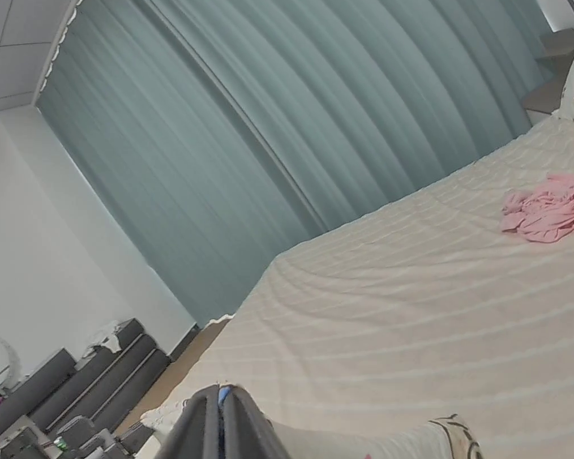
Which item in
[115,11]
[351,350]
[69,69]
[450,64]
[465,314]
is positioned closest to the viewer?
[465,314]

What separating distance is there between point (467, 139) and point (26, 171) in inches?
130.78

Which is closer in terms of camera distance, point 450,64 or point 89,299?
point 450,64

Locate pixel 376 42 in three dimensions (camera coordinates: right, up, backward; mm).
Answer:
(496, 941, -1377)

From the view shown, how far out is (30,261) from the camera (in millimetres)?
1902

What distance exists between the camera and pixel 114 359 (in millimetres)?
1954

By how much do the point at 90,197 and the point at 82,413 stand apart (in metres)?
1.909

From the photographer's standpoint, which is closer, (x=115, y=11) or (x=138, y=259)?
(x=115, y=11)

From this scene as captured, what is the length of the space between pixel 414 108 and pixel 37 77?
122.35 inches

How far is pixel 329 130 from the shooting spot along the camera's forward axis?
1.645 m

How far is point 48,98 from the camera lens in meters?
2.094

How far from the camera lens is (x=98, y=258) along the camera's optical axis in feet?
7.242

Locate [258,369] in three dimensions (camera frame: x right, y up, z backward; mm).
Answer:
(-75, -447, -881)

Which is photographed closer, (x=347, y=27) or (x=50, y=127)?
(x=347, y=27)

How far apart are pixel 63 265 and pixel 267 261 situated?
6.113ft

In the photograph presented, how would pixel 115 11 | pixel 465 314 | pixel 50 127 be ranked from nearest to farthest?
pixel 465 314 → pixel 115 11 → pixel 50 127

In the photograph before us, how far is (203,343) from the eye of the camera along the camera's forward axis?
244.2 centimetres

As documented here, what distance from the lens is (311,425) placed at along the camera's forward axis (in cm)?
57.5

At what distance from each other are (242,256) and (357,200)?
940 millimetres

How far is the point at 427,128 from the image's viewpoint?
1.495m

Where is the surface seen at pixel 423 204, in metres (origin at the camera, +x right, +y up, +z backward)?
(0.586, 0.108, -1.241)

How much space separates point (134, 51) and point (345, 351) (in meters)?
2.201

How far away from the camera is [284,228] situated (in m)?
1.976
